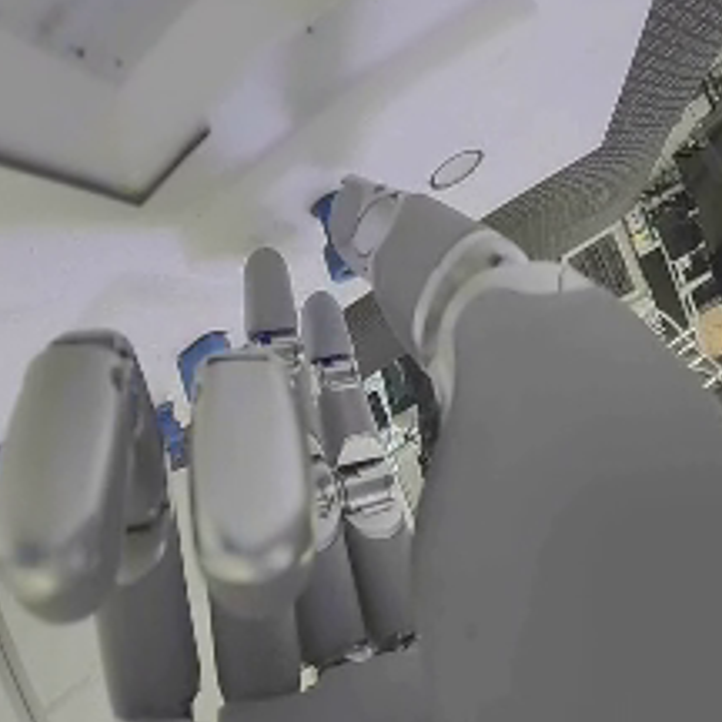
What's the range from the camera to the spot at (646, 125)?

Roughly 23.1 centimeters from the viewpoint.

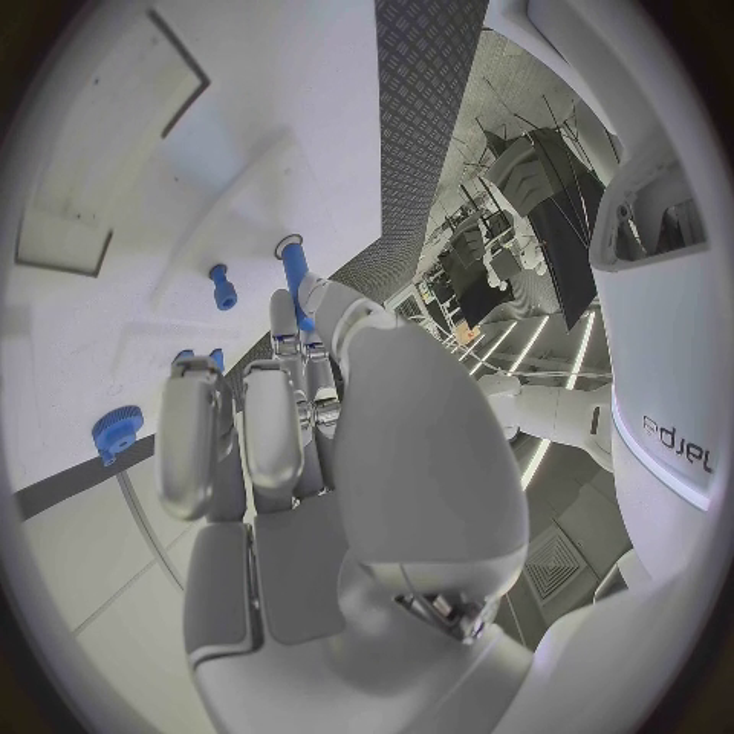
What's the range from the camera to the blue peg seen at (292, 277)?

Roughly 12.8 centimeters from the viewpoint.

